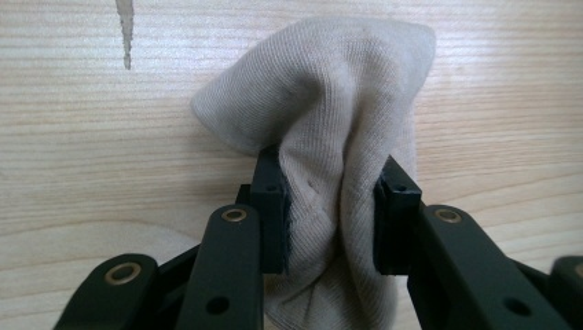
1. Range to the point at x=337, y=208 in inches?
approx. 3.3 inches
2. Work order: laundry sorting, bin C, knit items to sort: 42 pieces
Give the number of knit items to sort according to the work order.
42 pieces
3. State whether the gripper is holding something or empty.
holding something
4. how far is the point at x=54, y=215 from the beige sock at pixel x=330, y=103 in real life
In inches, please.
approx. 4.0 inches
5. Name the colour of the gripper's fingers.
black
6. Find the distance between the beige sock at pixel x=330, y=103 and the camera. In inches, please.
approx. 3.0 inches
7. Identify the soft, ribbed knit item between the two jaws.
a sock or similar knit cloth
